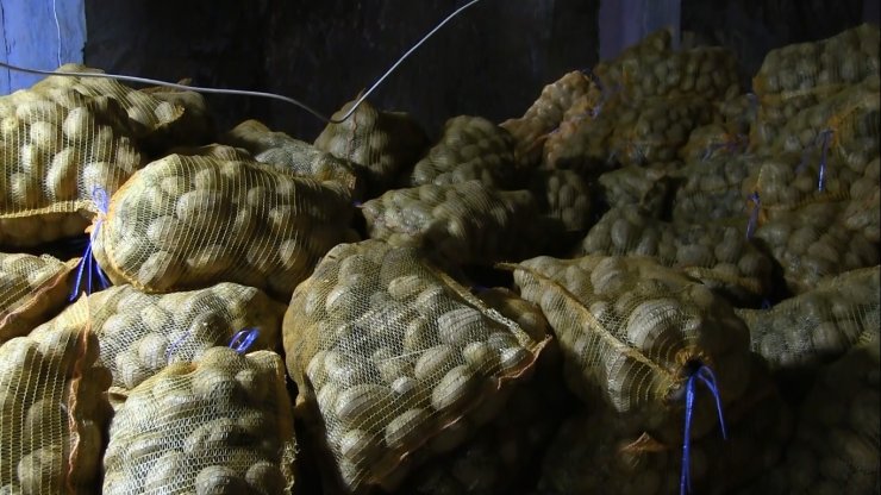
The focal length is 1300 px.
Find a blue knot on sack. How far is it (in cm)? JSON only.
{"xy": [87, 257], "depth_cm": 299.7}
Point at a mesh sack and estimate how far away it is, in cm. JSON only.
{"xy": [219, 226], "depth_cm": 284.7}
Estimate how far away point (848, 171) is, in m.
3.017
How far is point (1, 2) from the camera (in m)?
3.831
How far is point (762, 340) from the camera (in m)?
2.703
